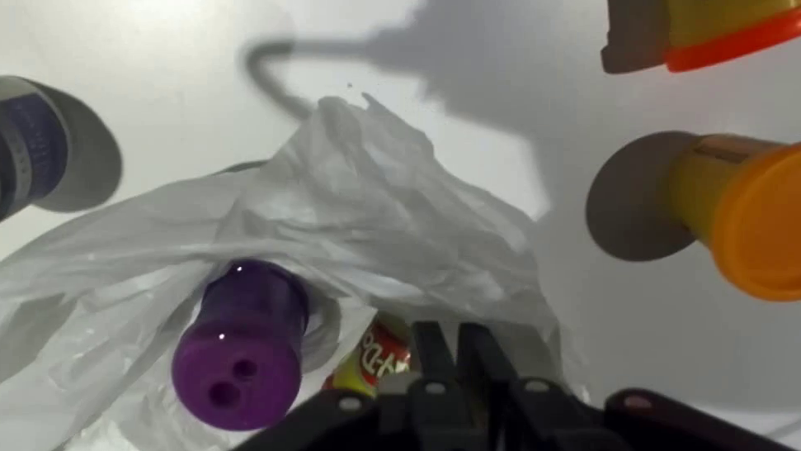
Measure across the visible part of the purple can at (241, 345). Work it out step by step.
Actual size: about 4.1 cm
Edges: (194, 321), (301, 375)
Size in pixels = sqrt((301 - 194)^2 + (375 - 321)^2) = 120 px
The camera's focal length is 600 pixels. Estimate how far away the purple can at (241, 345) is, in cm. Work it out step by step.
Depth = focal length * actual size / size in pixels = 600 * 4.1 / 120 = 20.5 cm
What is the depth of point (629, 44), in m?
0.218
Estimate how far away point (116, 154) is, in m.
0.237
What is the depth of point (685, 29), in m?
0.195
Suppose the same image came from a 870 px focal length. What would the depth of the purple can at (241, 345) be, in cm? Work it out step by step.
Depth = focal length * actual size / size in pixels = 870 * 4.1 / 120 = 29.7 cm
